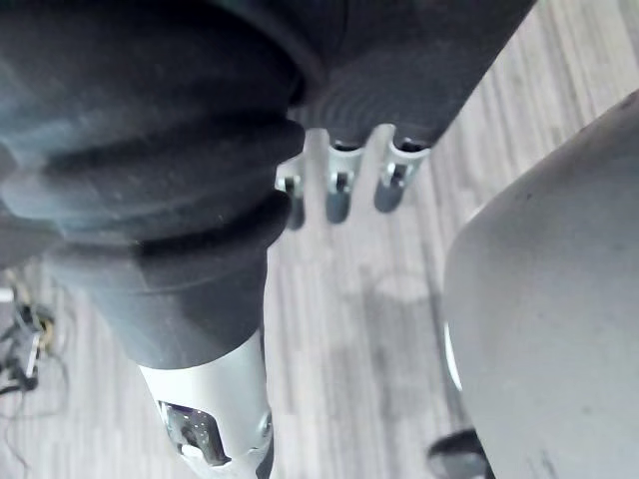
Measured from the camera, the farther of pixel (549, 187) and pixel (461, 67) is pixel (549, 187).
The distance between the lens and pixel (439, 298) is 55cm.
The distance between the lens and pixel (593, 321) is 10cm.
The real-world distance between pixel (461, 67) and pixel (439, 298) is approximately 53cm.
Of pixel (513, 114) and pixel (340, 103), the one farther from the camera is pixel (513, 114).
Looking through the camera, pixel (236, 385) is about 8cm away.
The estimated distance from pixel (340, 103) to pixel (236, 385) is 8cm.
